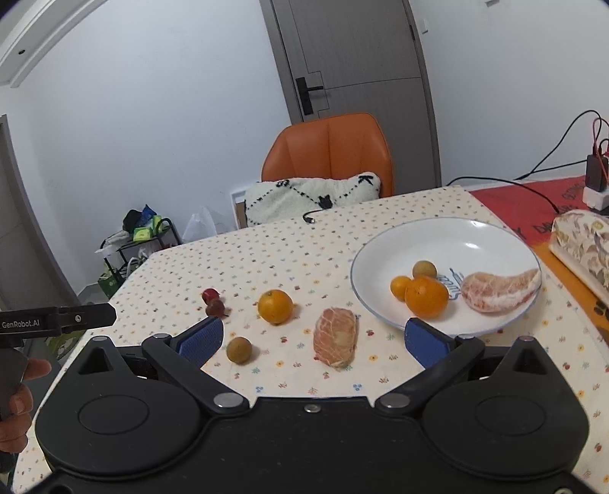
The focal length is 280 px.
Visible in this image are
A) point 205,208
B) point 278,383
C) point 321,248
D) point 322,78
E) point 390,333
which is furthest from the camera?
point 205,208

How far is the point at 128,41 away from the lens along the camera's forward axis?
1.241 m

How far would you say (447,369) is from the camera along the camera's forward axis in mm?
67

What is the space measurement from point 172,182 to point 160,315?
1682mm

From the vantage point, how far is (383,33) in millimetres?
1321

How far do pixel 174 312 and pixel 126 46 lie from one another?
205.5cm

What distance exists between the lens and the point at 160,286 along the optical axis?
462 mm

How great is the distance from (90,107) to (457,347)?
2.457 meters

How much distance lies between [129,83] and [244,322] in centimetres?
202.4

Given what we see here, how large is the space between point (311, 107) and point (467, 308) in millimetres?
1613

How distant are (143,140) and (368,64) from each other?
1.566 metres

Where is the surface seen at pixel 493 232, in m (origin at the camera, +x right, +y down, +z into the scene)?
(0.227, -0.022, 0.306)

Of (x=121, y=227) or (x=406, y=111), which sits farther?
(x=121, y=227)

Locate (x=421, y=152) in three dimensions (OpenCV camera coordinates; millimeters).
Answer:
(718, -648, 1699)

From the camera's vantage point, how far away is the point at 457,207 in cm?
46.2

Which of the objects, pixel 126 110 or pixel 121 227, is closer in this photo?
pixel 126 110

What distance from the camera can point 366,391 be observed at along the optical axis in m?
0.215

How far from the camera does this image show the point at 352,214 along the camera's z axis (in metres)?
0.535

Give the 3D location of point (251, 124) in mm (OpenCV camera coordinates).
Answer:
(-383, -782, 1620)

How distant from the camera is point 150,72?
138.4 cm

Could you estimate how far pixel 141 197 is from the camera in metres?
1.814

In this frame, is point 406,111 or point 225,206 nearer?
point 406,111

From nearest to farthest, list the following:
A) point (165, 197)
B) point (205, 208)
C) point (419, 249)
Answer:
point (419, 249) → point (205, 208) → point (165, 197)
